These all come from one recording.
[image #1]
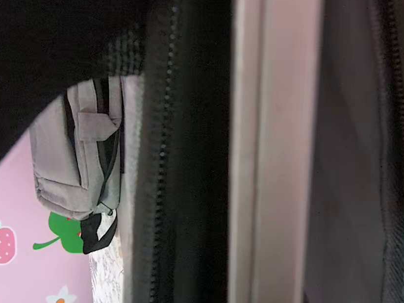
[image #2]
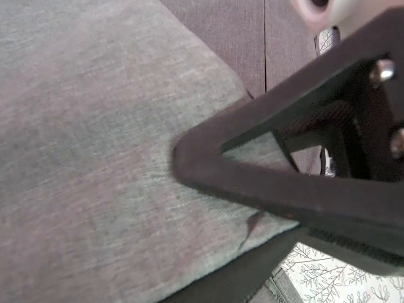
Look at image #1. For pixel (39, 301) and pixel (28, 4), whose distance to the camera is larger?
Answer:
pixel (39, 301)
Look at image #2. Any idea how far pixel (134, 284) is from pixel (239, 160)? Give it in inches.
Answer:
about 1.8 inches
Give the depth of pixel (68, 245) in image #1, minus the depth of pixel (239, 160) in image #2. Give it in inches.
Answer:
30.4 inches
